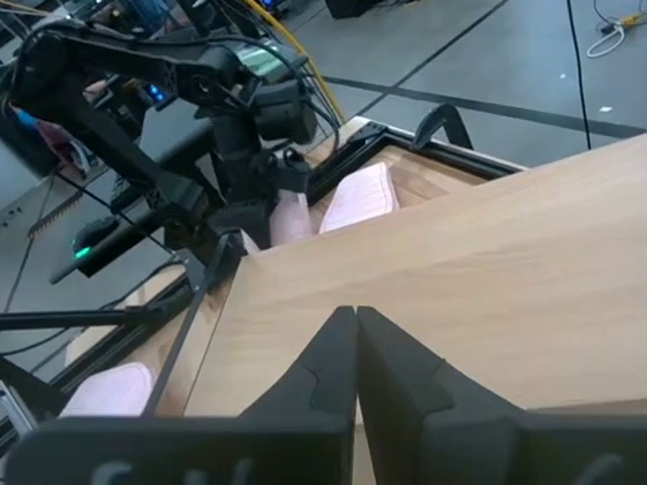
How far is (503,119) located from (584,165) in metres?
2.020

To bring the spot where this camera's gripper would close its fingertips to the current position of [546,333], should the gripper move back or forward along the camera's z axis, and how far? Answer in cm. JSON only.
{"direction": "forward", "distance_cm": 13.8}

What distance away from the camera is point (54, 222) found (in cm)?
498.2

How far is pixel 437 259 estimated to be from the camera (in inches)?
13.00

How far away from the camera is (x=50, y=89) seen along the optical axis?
1.808 ft

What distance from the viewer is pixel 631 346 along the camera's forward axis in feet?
0.727

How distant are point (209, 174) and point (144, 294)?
0.302 metres

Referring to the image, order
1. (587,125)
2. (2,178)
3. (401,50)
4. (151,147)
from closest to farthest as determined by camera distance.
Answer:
(151,147)
(587,125)
(401,50)
(2,178)

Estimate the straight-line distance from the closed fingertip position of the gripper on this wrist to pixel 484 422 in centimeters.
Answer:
6.5

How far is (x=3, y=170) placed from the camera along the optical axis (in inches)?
224.04

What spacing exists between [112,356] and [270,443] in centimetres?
80.6

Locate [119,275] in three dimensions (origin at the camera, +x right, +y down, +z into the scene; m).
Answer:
(-1.392, 0.226, 2.959)

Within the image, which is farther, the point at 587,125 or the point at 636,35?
the point at 636,35

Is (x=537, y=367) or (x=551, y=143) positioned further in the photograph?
(x=551, y=143)

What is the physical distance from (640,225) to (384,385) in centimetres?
26.6

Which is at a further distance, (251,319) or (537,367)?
(251,319)

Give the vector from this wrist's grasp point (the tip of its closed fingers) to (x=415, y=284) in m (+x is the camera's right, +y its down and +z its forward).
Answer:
(0.058, 0.012, 0.213)

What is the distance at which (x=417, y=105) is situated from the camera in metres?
2.715

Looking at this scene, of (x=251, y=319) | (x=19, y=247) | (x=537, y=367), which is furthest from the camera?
(x=19, y=247)

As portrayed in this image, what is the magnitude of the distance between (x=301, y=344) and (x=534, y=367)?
0.167 m

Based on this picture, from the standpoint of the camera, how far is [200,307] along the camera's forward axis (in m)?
0.390

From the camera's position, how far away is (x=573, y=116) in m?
1.894

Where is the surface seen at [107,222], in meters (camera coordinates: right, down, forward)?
(-0.517, -0.046, 1.038)

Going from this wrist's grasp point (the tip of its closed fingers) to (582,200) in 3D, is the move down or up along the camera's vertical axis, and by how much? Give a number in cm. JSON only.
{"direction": "up", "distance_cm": 4.8}

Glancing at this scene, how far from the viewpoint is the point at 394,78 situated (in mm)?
3179

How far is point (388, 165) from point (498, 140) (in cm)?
153.2

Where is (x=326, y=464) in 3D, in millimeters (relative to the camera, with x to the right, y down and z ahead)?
(0, 18, 36)
